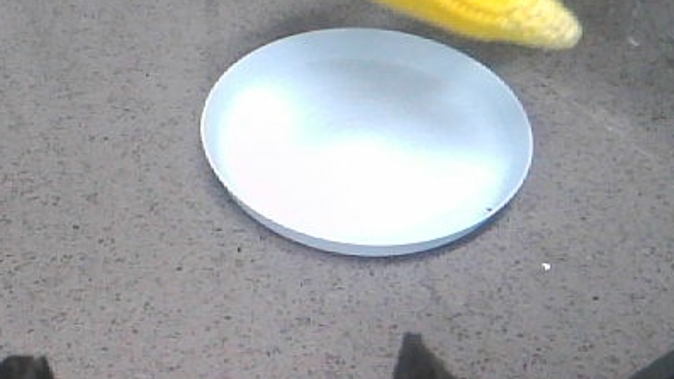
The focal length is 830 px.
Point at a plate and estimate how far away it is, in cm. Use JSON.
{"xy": [362, 140], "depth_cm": 47.9}
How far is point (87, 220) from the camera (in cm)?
44.7
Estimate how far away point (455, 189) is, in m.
0.450
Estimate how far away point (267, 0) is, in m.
0.586
